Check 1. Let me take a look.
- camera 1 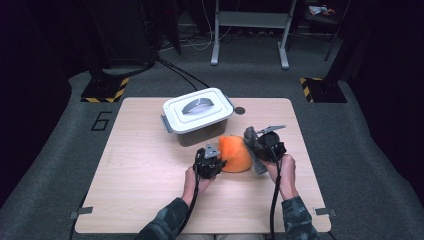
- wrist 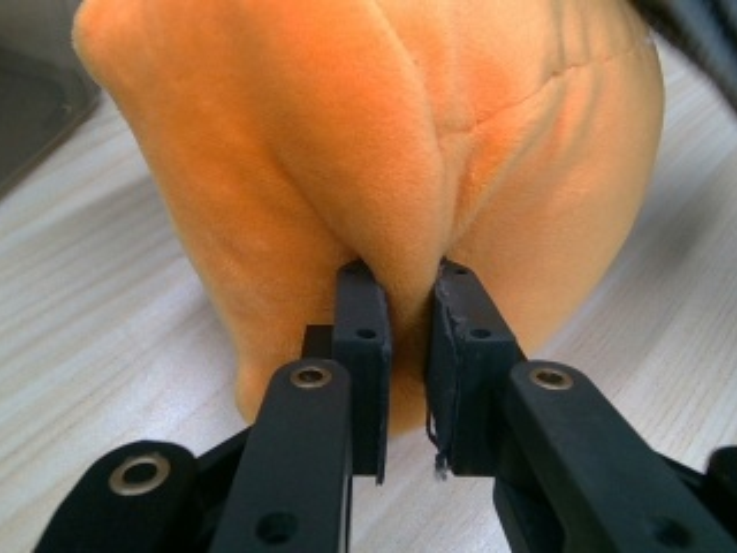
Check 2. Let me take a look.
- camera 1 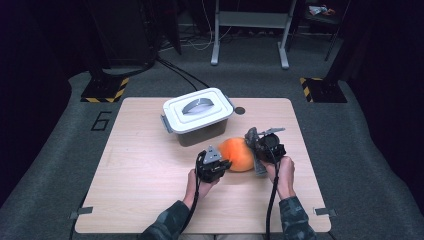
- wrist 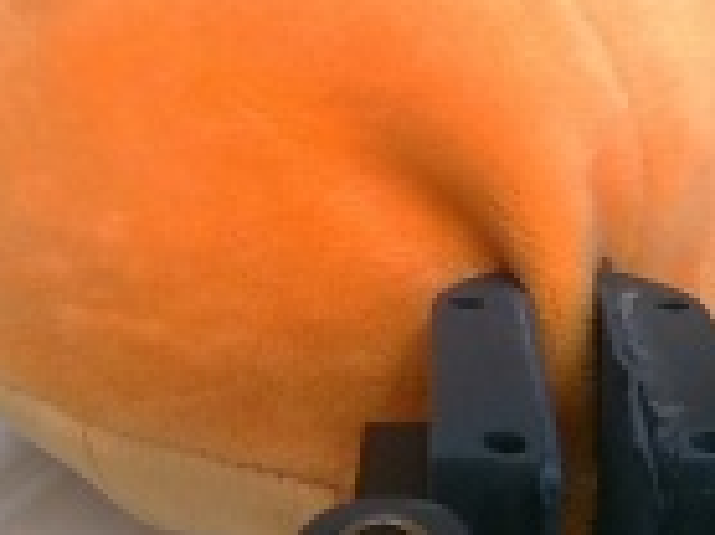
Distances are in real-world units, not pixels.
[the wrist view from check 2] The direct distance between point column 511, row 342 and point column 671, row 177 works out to 3 centimetres.
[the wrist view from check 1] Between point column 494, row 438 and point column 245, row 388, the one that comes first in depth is point column 494, row 438.
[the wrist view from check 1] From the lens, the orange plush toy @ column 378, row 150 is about 8 centimetres away.
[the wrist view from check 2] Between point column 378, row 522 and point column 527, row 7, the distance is 5 centimetres.
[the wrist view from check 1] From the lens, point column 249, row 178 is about 9 centimetres away.
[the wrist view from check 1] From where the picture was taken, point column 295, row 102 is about 8 centimetres away.
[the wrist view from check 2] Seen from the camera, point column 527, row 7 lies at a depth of 10 centimetres.
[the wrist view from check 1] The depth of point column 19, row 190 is 18 centimetres.
